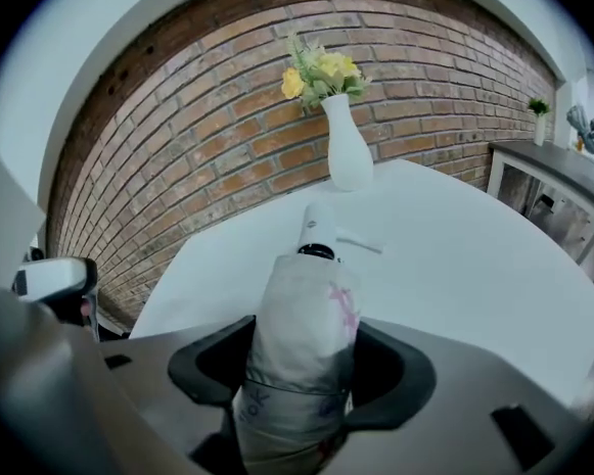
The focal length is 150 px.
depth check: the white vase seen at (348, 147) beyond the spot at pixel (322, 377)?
Yep.
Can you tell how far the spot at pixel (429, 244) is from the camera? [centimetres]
16.1 cm.
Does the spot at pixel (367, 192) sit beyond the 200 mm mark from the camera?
Yep.
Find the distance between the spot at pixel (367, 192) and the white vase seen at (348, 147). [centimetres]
10.3 cm.
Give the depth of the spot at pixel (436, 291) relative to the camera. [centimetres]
11.9 cm.
